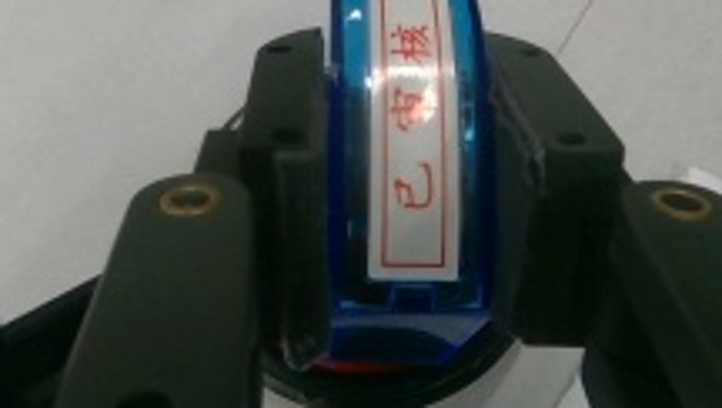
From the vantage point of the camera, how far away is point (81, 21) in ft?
0.540

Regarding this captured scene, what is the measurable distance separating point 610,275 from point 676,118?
9.0 centimetres

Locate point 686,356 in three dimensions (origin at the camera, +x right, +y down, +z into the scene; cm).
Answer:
(2.8, 1.3, 6.4)

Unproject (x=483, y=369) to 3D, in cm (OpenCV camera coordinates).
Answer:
(2.3, 3.1, 13.7)

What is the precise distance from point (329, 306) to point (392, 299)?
0.011m

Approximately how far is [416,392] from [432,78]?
6.0cm

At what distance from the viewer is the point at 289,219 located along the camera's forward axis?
3.41 inches

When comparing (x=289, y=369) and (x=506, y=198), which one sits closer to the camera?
(x=506, y=198)

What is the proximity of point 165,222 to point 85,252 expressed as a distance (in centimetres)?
8.1

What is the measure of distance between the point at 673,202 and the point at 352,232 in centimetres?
4.1

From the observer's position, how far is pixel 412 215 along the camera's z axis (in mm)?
100

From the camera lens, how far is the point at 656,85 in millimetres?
161

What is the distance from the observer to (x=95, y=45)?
163mm

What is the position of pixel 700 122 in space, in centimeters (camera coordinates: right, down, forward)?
(7.4, -1.8, 15.8)

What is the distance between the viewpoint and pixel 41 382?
0.070 meters

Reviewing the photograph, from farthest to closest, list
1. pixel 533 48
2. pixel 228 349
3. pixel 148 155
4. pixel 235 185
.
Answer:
pixel 148 155
pixel 533 48
pixel 235 185
pixel 228 349

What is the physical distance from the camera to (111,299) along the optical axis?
0.212 ft

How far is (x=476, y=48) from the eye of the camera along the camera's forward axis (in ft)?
0.344

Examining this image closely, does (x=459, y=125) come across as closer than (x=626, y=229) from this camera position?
No

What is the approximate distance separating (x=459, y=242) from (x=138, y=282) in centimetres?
4.8

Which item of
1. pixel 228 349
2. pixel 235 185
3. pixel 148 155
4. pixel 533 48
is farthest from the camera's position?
pixel 148 155

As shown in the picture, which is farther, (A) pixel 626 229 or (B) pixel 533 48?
(B) pixel 533 48

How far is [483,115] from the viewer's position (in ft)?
0.333
